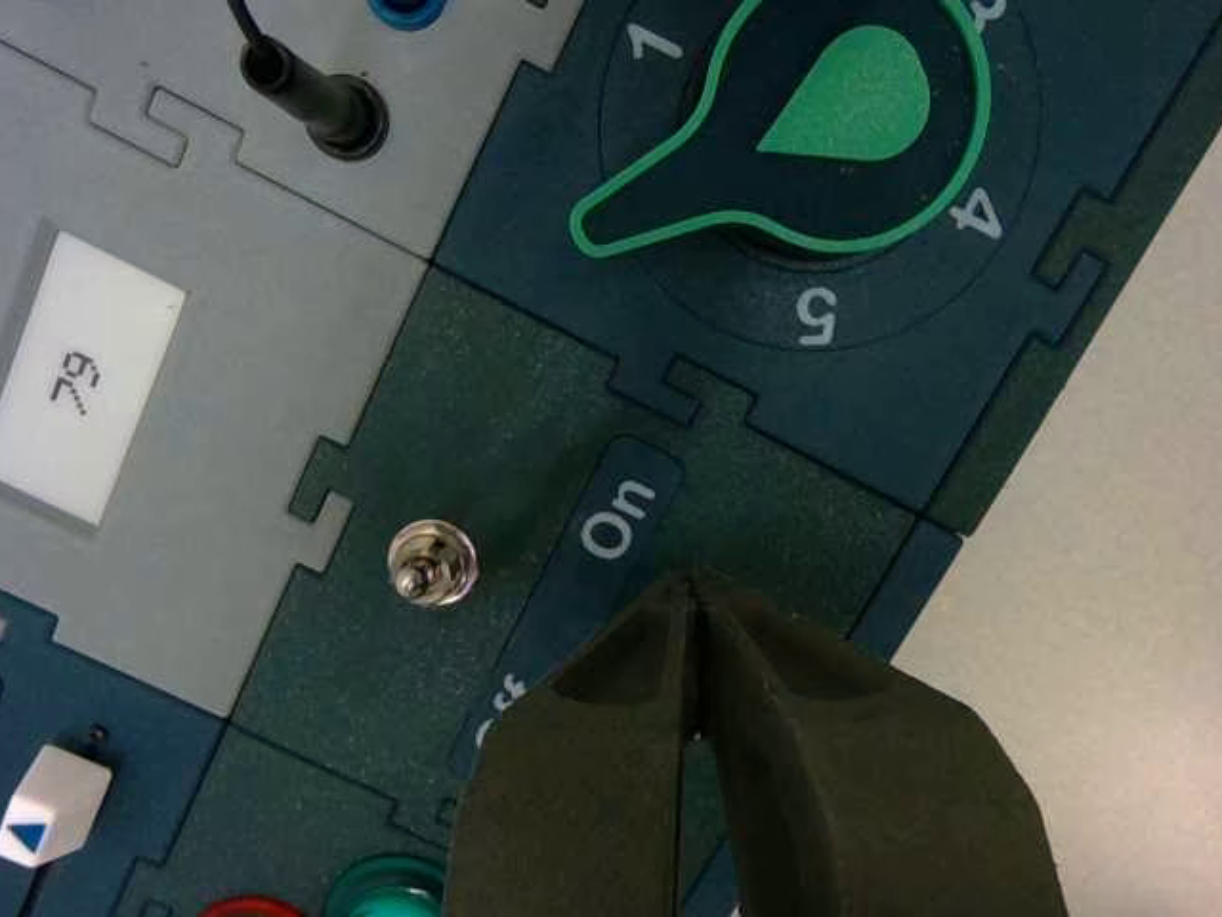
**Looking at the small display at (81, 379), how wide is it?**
Somewhere near 2.6 centimeters.

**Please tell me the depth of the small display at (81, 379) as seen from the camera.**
Roughly 15.2 centimeters.

